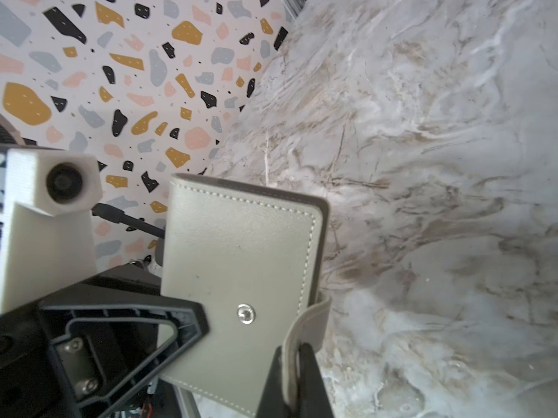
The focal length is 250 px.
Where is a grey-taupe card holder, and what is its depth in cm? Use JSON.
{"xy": [244, 234], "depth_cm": 10.9}
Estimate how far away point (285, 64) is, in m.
0.551
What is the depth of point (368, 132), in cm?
32.3
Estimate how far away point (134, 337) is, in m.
0.149
